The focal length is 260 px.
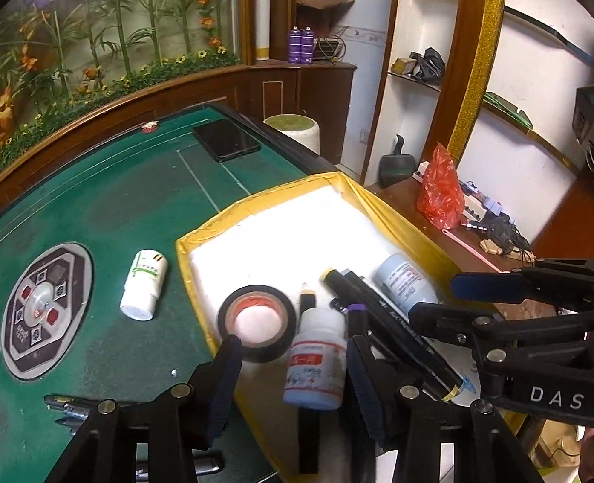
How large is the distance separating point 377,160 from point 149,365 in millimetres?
1364

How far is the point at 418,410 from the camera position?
2.38 inches

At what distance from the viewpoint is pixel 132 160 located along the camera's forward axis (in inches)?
15.59

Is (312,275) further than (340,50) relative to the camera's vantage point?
No

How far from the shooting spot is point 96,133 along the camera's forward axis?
846 mm

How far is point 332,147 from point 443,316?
5.543 feet

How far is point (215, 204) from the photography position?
306 millimetres

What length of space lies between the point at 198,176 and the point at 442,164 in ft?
2.698

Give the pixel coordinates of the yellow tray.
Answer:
(195, 267)

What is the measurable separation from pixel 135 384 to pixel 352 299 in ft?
0.629

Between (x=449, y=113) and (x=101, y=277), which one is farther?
(x=449, y=113)

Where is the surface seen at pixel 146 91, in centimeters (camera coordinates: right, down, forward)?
(-66.1, -69.4, 89.2)

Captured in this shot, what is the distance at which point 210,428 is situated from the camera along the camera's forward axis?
6.1 centimetres

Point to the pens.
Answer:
(82, 402)

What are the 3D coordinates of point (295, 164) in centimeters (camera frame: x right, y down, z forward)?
(-0.3, -11.3, 37.1)

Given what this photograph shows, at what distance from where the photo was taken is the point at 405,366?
0.537ft

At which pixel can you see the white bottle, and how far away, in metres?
(315, 363), 0.134 metres

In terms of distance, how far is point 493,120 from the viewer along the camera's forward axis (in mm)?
766

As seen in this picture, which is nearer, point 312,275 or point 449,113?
point 312,275

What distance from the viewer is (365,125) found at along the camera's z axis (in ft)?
4.774

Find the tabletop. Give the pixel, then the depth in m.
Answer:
(134, 190), 0.331 m
